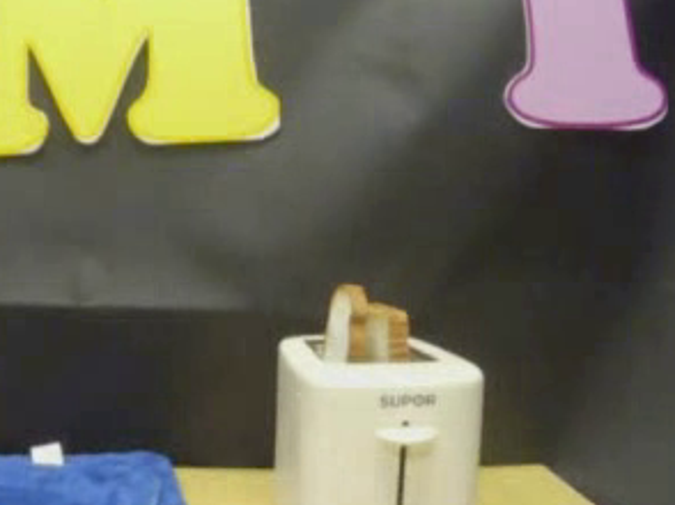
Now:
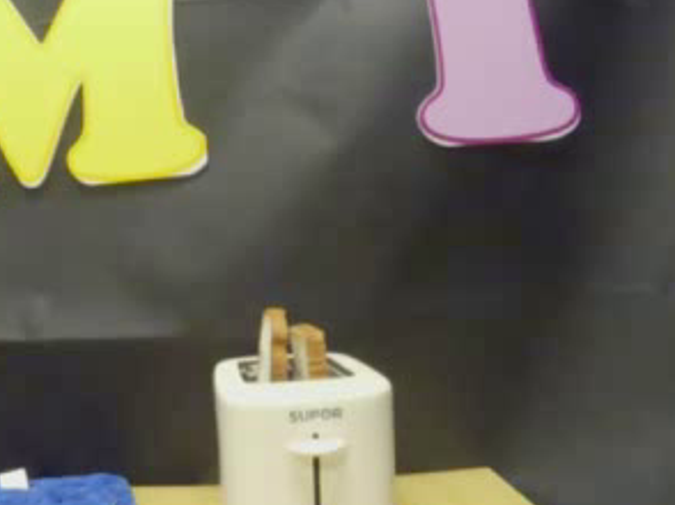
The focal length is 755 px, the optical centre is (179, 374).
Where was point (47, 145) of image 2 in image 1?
[106, 100]
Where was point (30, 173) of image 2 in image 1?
[87, 128]
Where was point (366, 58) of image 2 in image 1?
[452, 31]
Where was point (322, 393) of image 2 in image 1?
[410, 378]
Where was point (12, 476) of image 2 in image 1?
[46, 450]
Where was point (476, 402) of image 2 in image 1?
[539, 397]
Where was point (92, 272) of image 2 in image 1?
[149, 237]
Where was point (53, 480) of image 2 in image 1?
[92, 457]
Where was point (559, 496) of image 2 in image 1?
[614, 499]
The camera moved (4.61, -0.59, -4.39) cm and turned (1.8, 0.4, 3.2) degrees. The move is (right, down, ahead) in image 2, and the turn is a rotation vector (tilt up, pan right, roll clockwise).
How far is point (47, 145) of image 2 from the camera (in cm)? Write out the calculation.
Same point in image 1: (106, 100)
Lens distortion: too large to triangulate
Depth ≈ 77.3 cm
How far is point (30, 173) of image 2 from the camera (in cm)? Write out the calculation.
Same point in image 1: (87, 128)
Lens distortion: too large to triangulate
Depth ≈ 78.2 cm
